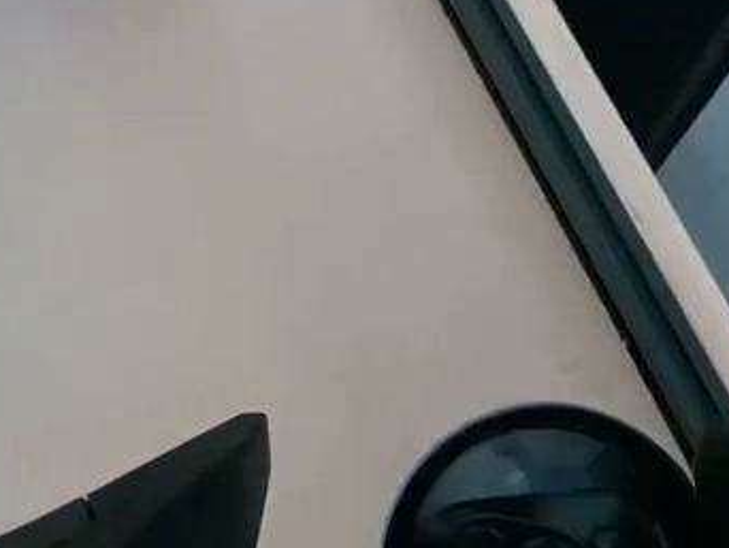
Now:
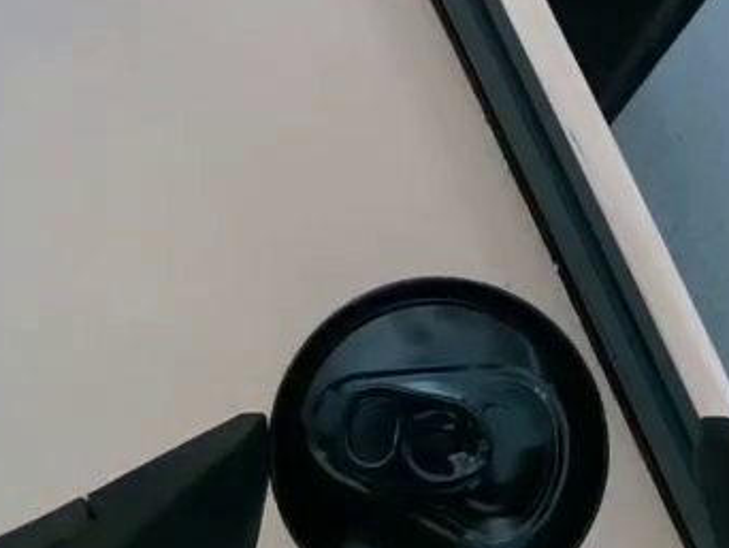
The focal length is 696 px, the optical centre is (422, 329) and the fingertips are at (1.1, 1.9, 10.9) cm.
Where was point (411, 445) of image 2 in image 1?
out of view
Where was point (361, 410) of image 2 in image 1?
[467, 539]
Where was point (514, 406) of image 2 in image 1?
[619, 530]
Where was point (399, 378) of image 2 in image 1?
[502, 506]
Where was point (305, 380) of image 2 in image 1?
[412, 511]
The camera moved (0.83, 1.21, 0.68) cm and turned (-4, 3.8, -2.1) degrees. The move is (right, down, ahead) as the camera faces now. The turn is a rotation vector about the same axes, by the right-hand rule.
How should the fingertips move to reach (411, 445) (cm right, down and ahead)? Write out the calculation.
In image 1: out of view, so can't triangulate
Estimated depth: about 10.6 cm
Right of the camera = (x - centre x) * depth / focal length = (411 - 422) * 10.6 / 696 = -0.2 cm
Down from the camera = (y - centre y) * depth / focal length = (445 - 329) * 10.6 / 696 = 1.8 cm
From the fingertips = (right, down, depth) - fingertips = (-0.2, 1.8, 10.6) - (1.1, 1.9, 10.9) = (-1.3, -0.1, -0.3) cm
Between the fingers? yes
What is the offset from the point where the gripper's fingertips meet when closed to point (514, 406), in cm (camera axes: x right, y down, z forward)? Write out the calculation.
In image 1: (619, 530)
Lens distortion: small
Corrected for the turn = (619, 530) rotated by (4, -3.8, 2.1) degrees = (561, 482)
Shift in y = 482 - 406 = 76 px
Pixels from centre = 482 - 329 = 153 px
Depth = (focal length * move down - pixels from centre * move ahead) / shift = (696 * 1.21 - 153 * 0.68) / 76 = (842.16 - 104.04) / 76 = 738.12 / 76 = 9.7 cm
Right of the camera = (x - centre x) * depth / focal length = (514 - 422) * 9.7 / 696 = 1.3 cm
Down from the camera = (y - centre y) * depth / focal length = (406 - 329) * 9.7 / 696 = 1.1 cm
From the fingertips = (right, down, depth) - fingertips = (1.3, 1.1, 9.7) - (1.1, 1.9, 10.9) = (0.2, -0.8, -1.2) cm
Between the fingers? maybe
